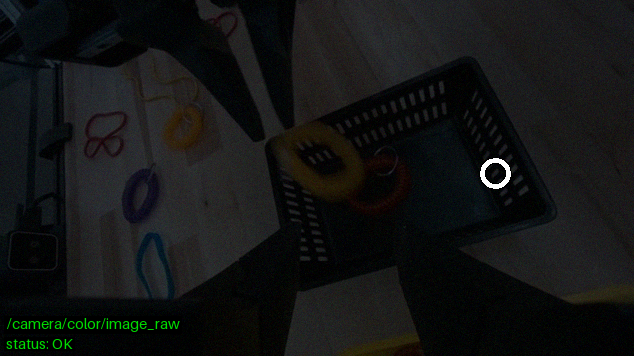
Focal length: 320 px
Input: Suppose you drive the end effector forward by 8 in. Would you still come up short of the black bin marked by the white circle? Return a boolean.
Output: False
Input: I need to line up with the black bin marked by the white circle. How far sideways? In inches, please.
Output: Measured left/right from the fingertips, the black bin marked by the white circle sits 4.3 in right.
